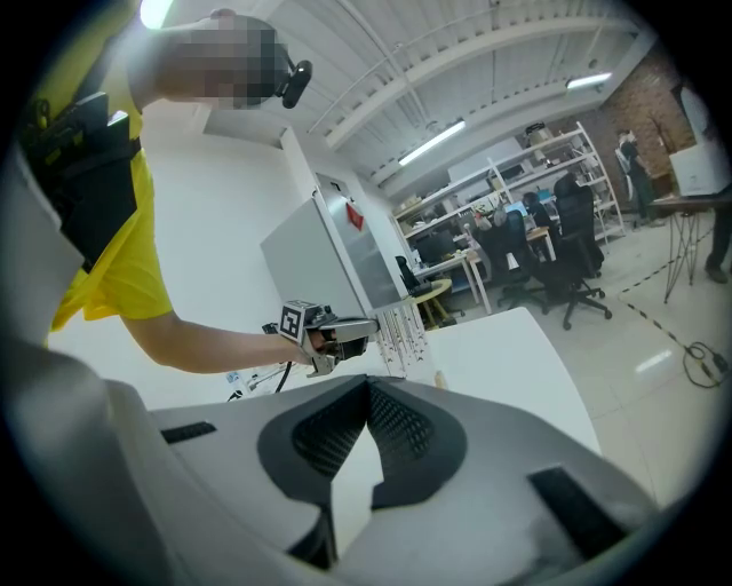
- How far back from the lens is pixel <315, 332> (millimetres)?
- About 307 mm
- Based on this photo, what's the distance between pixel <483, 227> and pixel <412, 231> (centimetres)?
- About 179.6 cm
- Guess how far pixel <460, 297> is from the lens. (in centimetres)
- About 281.4 cm
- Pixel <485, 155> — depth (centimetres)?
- About 271.0 cm
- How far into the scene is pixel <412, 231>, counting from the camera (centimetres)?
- About 307.9 cm
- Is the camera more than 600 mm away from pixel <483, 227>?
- Yes
